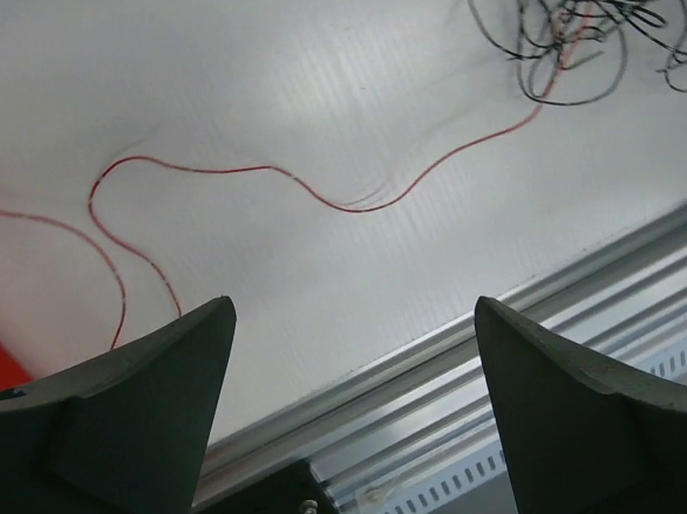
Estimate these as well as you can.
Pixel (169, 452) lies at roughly 100 mm from the camera.
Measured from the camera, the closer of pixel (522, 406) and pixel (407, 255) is pixel (522, 406).
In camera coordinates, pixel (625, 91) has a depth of 294 mm.
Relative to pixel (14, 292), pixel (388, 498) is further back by 119 mm.
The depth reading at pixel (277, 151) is 266 mm.
